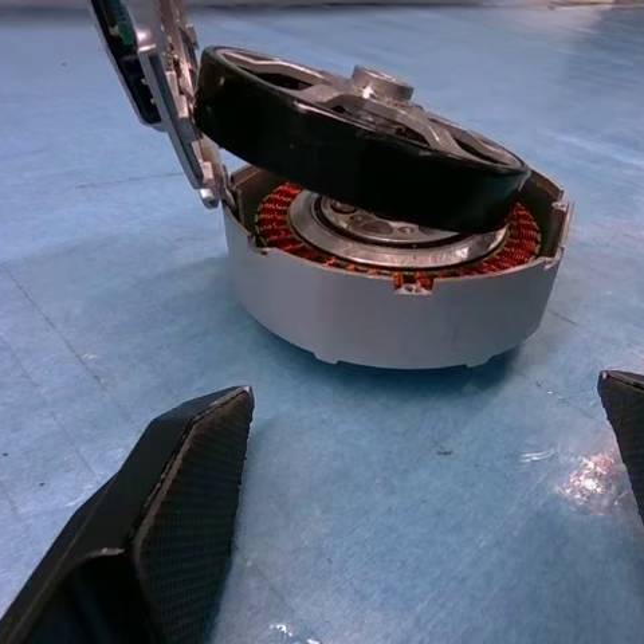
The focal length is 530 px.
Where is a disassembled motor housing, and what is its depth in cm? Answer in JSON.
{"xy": [395, 240], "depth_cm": 12.1}
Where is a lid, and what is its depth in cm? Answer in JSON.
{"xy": [148, 34], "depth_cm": 9.0}
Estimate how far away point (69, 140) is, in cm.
22.1
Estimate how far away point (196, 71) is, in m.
0.109
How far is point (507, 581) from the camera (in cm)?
9.4
